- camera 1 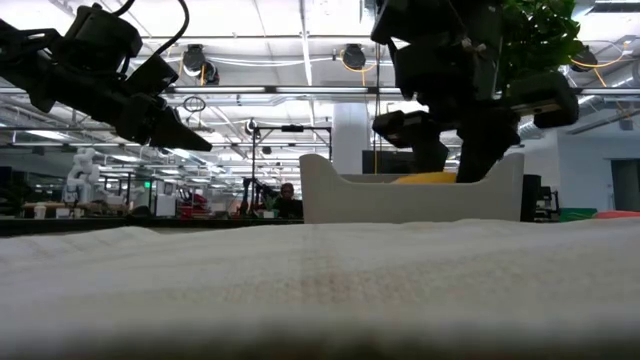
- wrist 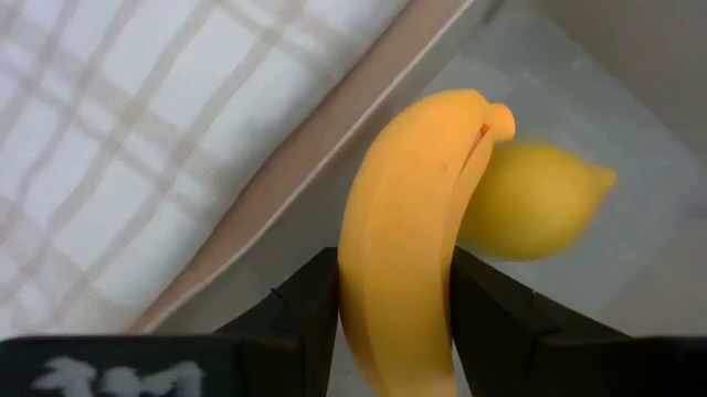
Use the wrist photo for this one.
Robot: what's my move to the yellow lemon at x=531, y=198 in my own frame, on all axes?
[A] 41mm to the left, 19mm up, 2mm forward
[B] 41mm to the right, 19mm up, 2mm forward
B

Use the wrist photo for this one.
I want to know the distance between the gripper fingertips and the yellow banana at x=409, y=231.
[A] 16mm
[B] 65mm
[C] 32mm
C

